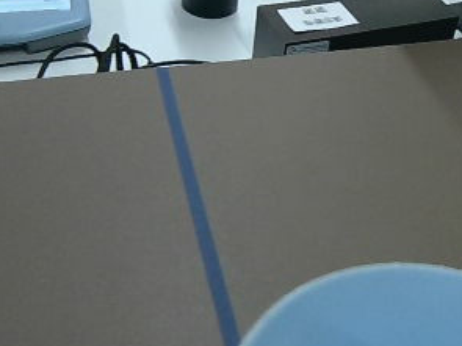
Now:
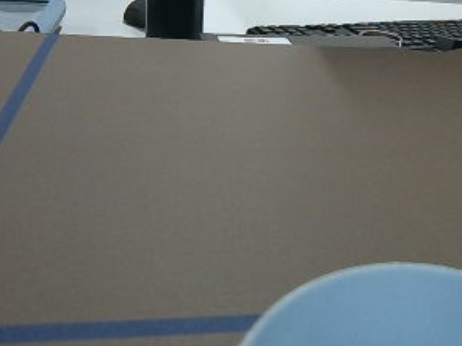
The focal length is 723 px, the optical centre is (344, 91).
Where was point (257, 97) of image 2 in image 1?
[390, 146]
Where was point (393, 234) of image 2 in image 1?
out of view
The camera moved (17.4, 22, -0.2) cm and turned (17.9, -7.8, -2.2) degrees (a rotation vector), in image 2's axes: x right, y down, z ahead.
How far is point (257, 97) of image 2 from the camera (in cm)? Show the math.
Same point in image 1: (390, 146)
Lens distortion: small
Without the rotation = (390, 146) rotated by (-17.9, 7.8, 2.2) degrees = (492, 395)
Disparity in y = 395 - 97 = 298 px
Pixels from centre = 395 - 91 = 304 px
Depth = (focal length × move down - pixels from centre × move ahead) / disparity = (723 × 22 - 304 × (-0.2)) / 298 = (15906 - (-60.8)) / 298 = 15966.8 / 298 = 53.6 cm
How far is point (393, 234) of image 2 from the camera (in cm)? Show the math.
Same point in image 1: out of view, so can't triangulate
Depth ≈ 37.4 cm
